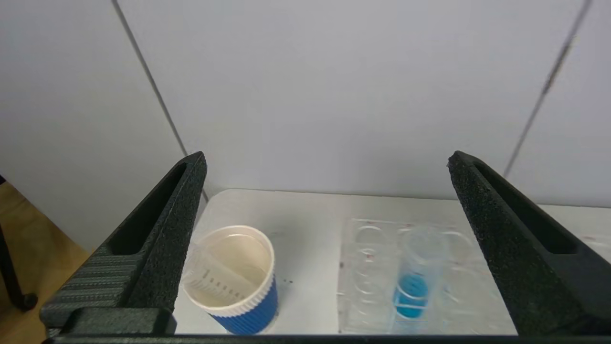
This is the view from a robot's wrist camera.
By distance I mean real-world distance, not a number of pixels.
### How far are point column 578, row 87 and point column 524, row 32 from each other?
Around 3.3 inches.

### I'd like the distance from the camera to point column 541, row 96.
Around 11.6 inches.

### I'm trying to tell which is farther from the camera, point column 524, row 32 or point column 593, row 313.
Point column 524, row 32.

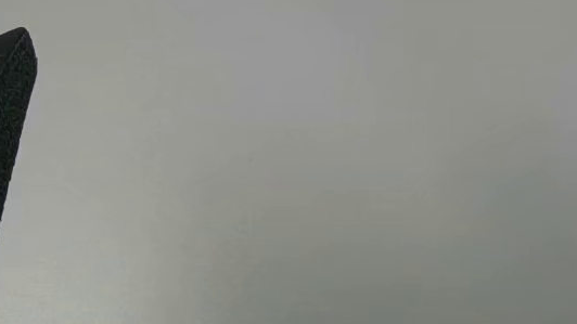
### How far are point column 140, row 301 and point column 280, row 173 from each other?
Around 2.9 inches.

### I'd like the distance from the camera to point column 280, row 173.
Around 11.1 inches.

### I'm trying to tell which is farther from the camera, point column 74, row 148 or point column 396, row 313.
Point column 74, row 148.

